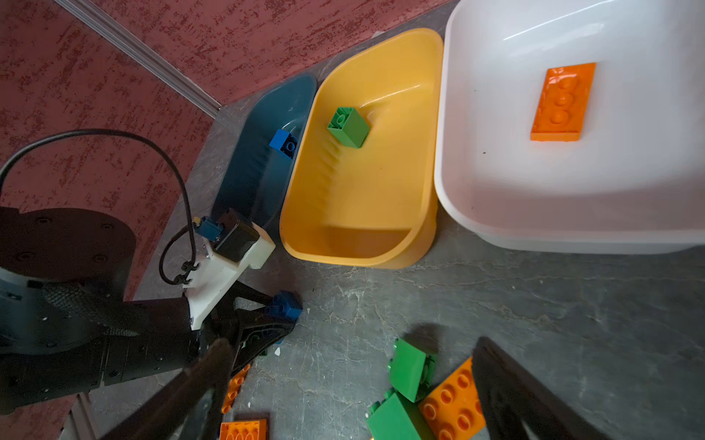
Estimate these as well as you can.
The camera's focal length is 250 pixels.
Query: With respect to the gripper, is the orange brick at (451, 410) located on the left or on the right? Format: JSON
Result: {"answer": "right"}
Query: Tell me how much farther the gripper must advance to line up with the square green brick at (349, 127). (Unit: metres) Format: JSON
Result: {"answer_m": 0.258}
Query: Looking at the image, how far left or right of the fingertips is the small orange lego at (561, 109)? (Unit: metres) Format: JSON Positive means left.
Result: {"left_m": -0.177}
Query: In the gripper frame, what's the up/down move from the current aim to the orange brick at (451, 410)? (Unit: metres) Format: JSON Count down as positive.
Result: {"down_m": 0.108}
Query: Compute the distance along the gripper's forward axis from the finger tips to the orange brick at (451, 410). (Unit: metres) Format: JSON
Result: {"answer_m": 0.035}
Query: How deep is the small orange lego at (561, 109) relative to the fingertips, in the gripper's pointing direction? (Unit: metres) Format: JSON
Result: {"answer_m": 0.152}
Query: Lateral shift needed to align the end effector with the square green brick at (349, 127)? (Unit: metres) Format: JSON Positive means left.
Result: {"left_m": -0.005}
